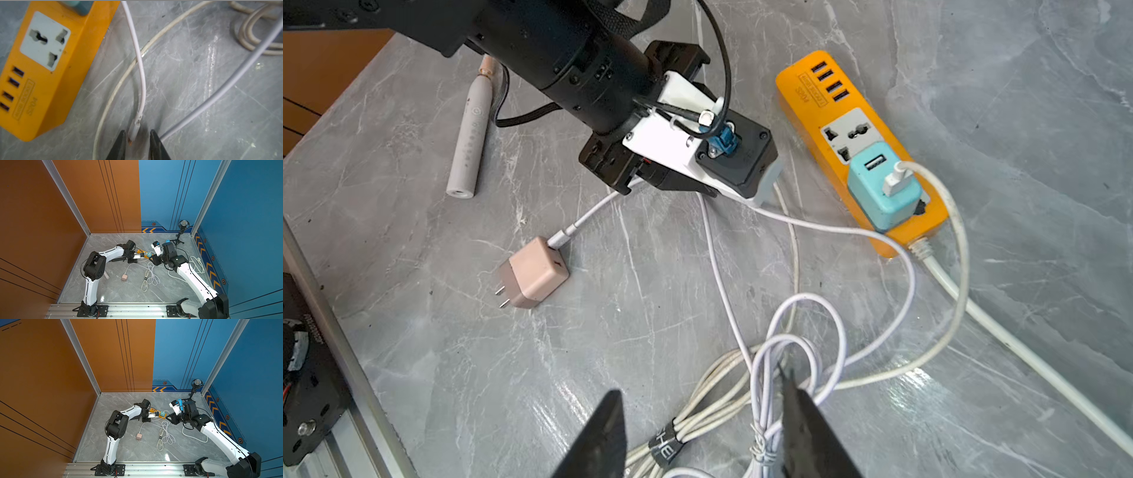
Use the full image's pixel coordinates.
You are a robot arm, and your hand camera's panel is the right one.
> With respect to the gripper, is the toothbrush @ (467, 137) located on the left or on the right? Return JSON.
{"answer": "left"}
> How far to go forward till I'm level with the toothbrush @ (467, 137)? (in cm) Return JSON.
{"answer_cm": 33.5}
